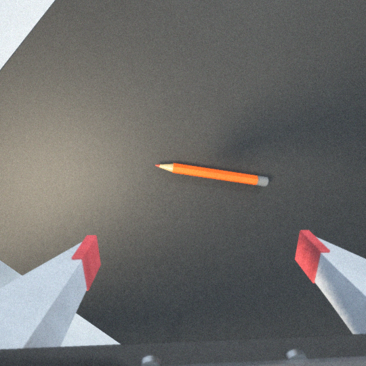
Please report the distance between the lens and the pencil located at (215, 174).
194 millimetres

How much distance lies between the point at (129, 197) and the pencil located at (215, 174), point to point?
79 millimetres

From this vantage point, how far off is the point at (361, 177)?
205 millimetres

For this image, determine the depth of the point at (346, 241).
225 millimetres

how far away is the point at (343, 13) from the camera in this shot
166 millimetres

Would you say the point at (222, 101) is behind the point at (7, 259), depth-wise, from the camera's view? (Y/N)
N

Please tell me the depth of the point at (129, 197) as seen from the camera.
208 millimetres

